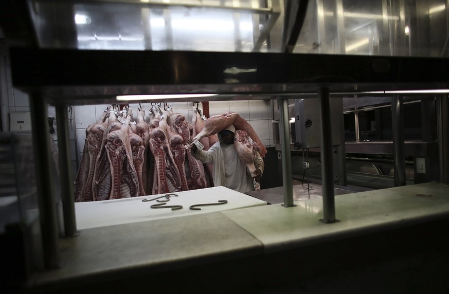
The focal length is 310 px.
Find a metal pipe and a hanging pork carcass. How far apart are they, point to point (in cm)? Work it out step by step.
Metal pipe: pixel (45, 181), depth ~ 100.9 cm
Hanging pork carcass: pixel (90, 158), depth ~ 349.8 cm
Offset across the image ~ 94.3 cm
Depth offset = 349.8 - 100.9 = 248.9 cm
Straight-line distance = sqrt(offset across the image**2 + depth offset**2) = sqrt(94.3**2 + 248.9**2) = 266.2 cm
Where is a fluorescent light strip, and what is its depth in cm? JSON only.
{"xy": [161, 96], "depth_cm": 128.4}
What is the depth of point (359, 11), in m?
1.476
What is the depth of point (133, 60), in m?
1.005
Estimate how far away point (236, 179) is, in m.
4.135
